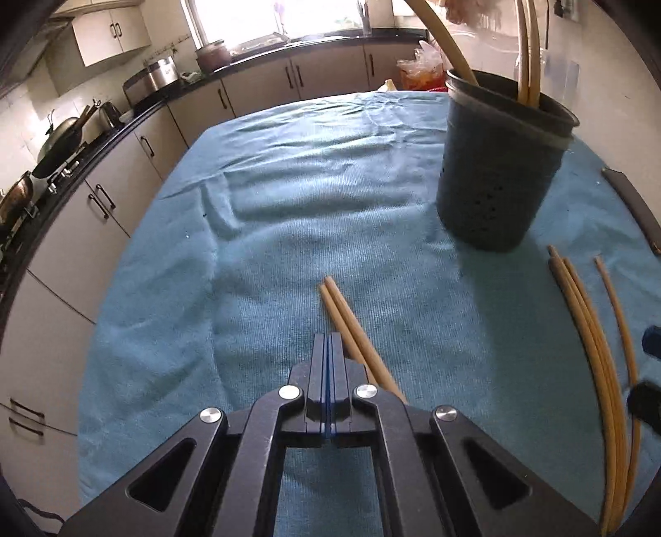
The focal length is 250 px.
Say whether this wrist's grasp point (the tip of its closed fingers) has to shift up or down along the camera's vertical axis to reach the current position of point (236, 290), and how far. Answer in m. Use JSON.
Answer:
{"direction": "up", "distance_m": 0.025}

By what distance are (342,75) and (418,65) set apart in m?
0.400

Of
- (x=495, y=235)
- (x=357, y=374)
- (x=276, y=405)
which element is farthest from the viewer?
(x=495, y=235)

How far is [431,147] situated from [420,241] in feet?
0.449

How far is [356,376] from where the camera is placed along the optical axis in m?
0.090

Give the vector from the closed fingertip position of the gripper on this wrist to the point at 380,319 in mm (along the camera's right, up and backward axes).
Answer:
(28, 11, -2)

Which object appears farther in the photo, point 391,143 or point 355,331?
point 391,143

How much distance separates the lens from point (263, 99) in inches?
41.93

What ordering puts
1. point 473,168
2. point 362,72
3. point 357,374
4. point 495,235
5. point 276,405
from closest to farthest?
1. point 276,405
2. point 357,374
3. point 473,168
4. point 495,235
5. point 362,72

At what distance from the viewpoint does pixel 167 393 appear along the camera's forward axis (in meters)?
0.121

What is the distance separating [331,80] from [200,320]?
133.1 centimetres

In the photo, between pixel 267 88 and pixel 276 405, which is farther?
pixel 267 88

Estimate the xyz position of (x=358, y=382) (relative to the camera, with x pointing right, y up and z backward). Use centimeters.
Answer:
(1.1, -3.9, -8.7)

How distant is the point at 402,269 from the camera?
0.487ft

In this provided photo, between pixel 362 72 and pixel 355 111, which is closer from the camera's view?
pixel 355 111

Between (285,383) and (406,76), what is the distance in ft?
4.090

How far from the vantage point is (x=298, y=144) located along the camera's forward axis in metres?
0.262

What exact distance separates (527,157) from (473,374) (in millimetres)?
111

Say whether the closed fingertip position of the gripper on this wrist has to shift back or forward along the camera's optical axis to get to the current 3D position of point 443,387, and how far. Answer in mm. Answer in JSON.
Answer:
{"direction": "back", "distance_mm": 24}

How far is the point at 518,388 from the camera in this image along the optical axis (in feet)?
0.313

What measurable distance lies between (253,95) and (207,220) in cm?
124.4

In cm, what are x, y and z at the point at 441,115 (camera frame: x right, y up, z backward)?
(15.7, 22.3, -27.6)

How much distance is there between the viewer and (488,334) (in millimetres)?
116

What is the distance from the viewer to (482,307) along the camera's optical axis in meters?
0.126

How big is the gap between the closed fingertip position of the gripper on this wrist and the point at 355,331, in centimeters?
1.6

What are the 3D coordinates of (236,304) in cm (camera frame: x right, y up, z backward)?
(-5.8, -1.8, -15.1)

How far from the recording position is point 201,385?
0.123m
